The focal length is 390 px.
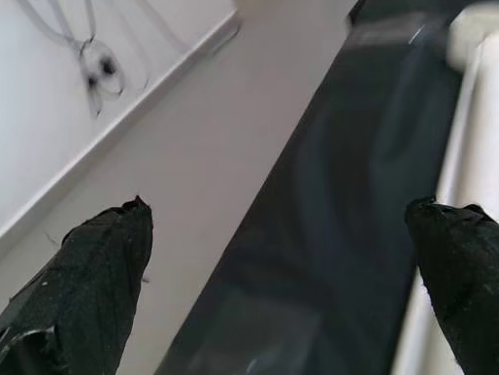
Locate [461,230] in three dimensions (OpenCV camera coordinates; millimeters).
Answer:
(44, 9, 82)

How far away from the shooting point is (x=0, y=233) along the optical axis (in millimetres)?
1193

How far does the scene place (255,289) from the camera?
20.8cm

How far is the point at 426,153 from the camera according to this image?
25.5 centimetres

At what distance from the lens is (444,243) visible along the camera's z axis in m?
0.085

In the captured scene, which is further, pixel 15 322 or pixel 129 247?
pixel 129 247

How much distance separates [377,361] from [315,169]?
12.4 cm

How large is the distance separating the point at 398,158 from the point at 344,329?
12.2 cm

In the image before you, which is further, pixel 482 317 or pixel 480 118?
pixel 480 118

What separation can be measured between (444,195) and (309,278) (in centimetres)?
8.6

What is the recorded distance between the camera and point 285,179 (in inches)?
10.23

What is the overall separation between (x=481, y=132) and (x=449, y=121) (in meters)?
0.055

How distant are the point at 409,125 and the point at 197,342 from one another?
0.201 meters

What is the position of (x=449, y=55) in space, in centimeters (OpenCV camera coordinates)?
(17.0, -11.2, 32.6)

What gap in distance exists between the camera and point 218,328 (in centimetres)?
19.7

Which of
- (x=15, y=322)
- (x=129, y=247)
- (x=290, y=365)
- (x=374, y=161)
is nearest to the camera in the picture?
(x=15, y=322)

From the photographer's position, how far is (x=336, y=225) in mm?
227

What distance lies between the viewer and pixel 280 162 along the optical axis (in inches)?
10.71

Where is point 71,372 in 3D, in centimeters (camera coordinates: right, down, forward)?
(-2.9, 3.0, 6.5)

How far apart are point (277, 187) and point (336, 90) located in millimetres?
115

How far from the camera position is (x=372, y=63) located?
34.0cm

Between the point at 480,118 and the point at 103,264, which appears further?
the point at 480,118

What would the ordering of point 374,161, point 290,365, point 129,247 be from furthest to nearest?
1. point 374,161
2. point 290,365
3. point 129,247
